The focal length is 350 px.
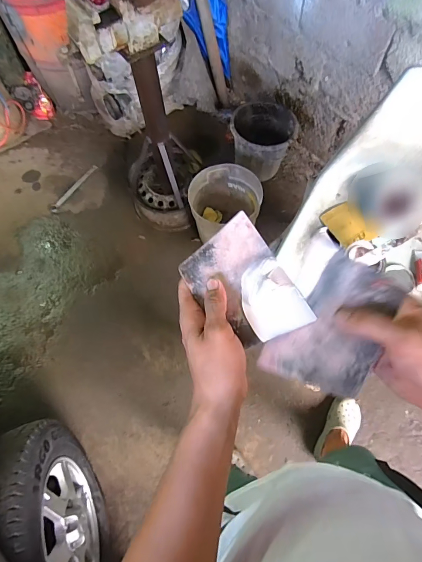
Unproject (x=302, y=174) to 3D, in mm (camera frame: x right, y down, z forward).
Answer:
(497, -574, 1867)

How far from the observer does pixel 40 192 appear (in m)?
1.837

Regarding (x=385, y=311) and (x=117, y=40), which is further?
(x=117, y=40)

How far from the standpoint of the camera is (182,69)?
1658mm

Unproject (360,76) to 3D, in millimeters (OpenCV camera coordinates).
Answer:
(614, -841, 1414)

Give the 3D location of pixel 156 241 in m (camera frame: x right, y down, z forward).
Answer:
(-0.272, -0.200, 1.727)

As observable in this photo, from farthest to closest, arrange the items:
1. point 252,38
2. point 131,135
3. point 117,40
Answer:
point 131,135
point 252,38
point 117,40

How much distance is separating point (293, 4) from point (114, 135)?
1.073m

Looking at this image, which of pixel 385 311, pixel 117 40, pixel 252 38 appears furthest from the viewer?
pixel 252 38

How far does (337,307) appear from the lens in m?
0.332

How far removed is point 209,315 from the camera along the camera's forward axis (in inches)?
14.06

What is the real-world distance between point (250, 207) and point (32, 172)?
4.009 feet

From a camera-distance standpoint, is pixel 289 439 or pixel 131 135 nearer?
pixel 289 439

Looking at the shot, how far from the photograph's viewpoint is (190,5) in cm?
160.5

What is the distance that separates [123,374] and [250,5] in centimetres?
175.0

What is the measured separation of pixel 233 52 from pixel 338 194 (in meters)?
1.307

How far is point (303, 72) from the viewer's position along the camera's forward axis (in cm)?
160.1

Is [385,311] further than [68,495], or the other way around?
[68,495]

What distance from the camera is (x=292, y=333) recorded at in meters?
0.353

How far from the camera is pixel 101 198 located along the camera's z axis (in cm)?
180.6

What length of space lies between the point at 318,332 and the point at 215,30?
189.4 cm

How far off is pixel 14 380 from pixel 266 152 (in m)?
1.500

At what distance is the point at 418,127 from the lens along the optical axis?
79.6 centimetres
